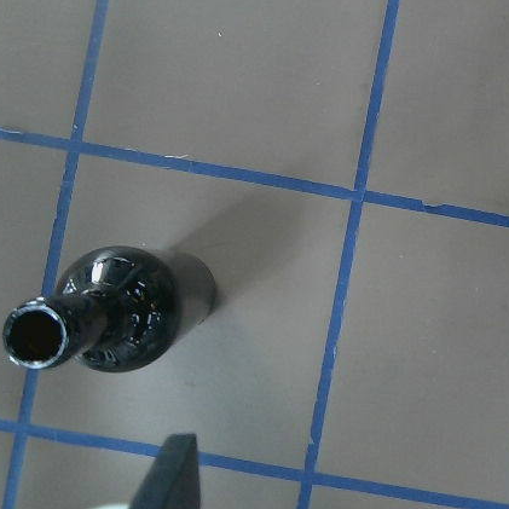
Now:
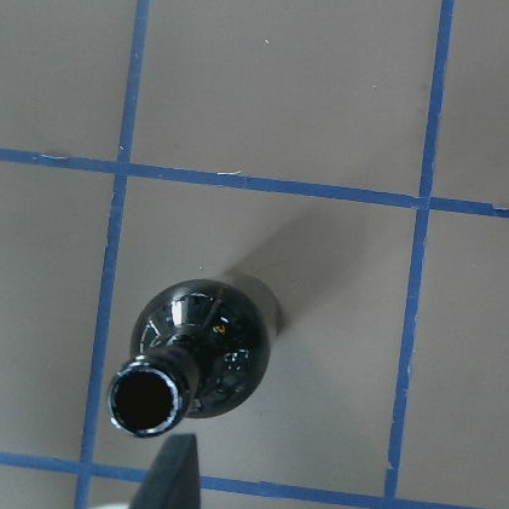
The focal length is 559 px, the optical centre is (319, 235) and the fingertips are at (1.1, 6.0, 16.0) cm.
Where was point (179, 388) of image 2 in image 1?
[69, 329]
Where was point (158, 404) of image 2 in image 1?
[50, 341]
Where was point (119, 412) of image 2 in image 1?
[12, 344]
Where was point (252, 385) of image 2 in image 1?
[163, 345]
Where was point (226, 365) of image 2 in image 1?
[139, 325]
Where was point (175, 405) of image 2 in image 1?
[64, 344]
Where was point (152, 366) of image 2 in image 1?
[48, 307]
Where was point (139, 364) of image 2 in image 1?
[36, 303]
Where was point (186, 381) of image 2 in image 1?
[78, 325]
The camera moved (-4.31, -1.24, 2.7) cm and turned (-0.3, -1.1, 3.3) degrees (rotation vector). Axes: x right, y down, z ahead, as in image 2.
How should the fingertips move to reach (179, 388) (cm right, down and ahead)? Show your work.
Same point in image 1: (69, 329)
Lens distortion: small
Corrected for the turn = (69, 329) rotated by (0.3, 1.1, -3.3) degrees = (88, 339)
Shift in x = 88 - 179 = -91 px
Pixels from centre = 88 - 319 = -231 px
Depth = (focal length · move right - pixels from centre · move ahead) / shift = (559 · (-4.31) - (-231) · 2.7) / (-91) = (-2409.29 - (-623.7)) / (-91) = -1785.59 / (-91) = 19.6 cm
Right of the camera = (x - centre x) · depth / focal length = (179 - 319) · 19.6 / 559 = -4.9 cm
Down from the camera = (y - centre y) · depth / focal length = (388 - 235) · 19.6 / 559 = 5.4 cm
From the fingertips = (right, down, depth) - fingertips = (-4.9, 5.4, 19.6) - (1.1, 6.0, 16.0) = (-6.0, -0.6, 3.6) cm
Would the fingertips close on that exact spot? no
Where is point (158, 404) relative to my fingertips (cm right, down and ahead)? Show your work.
Same point in image 1: (50, 341)
Lens distortion: small
Corrected for the turn = (50, 341) rotated by (0.3, 1.1, -3.3) degrees = (70, 352)
Shift in x = 70 - 158 = -88 px
Pixels from centre = 70 - 319 = -249 px
Depth = (focal length · move right - pixels from centre · move ahead) / shift = (559 · (-4.31) - (-249) · 2.7) / (-88) = (-2409.29 - (-672.3)) / (-88) = -1736.99 / (-88) = 19.7 cm
Right of the camera = (x - centre x) · depth / focal length = (158 - 319) · 19.7 / 559 = -5.7 cm
Down from the camera = (y - centre y) · depth / focal length = (404 - 235) · 19.7 / 559 = 6.0 cm
From the fingertips = (right, down, depth) - fingertips = (-5.7, 6.0, 19.7) - (1.1, 6.0, 16.0) = (-6.8, 0.0, 3.7) cm
Would the fingertips close on that exact spot? no
